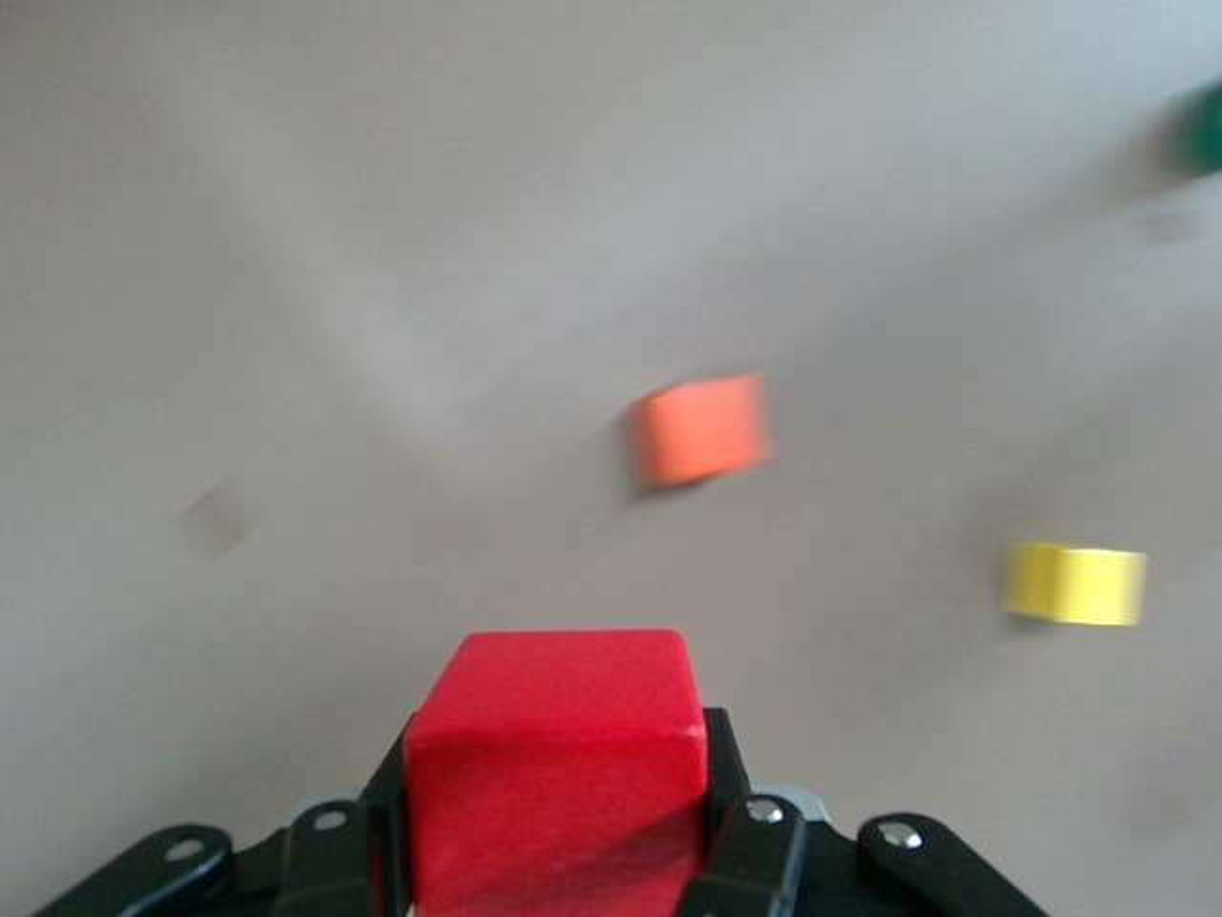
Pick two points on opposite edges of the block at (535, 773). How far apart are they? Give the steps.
Real size: about 4.8 cm
Edge pixels: (407, 773), (705, 773)
Size in the image = 705 - 407 = 298 px
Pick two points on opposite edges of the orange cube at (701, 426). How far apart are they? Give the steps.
Real size: about 5.2 cm
Edge pixels: (695, 383), (708, 475)
Size in the image = sqrt((708 - 695)^2 + (475 - 383)^2) = 93 px
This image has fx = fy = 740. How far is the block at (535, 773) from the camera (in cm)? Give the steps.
Distance = focal length * real size / size in the image = 740 * 4.8 / 298 = 11.9 cm
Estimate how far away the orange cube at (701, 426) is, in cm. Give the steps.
Distance = focal length * real size / size in the image = 740 * 5.2 / 93 = 41.4 cm
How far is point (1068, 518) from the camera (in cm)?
53.8
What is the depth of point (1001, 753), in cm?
52.4
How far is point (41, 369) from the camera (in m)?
0.355
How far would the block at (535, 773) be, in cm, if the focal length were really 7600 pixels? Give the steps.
Distance = focal length * real size / size in the image = 7600 * 4.8 / 298 = 122.4 cm
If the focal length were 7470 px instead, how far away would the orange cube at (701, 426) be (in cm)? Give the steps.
Distance = focal length * real size / size in the image = 7470 * 5.2 / 93 = 417.7 cm
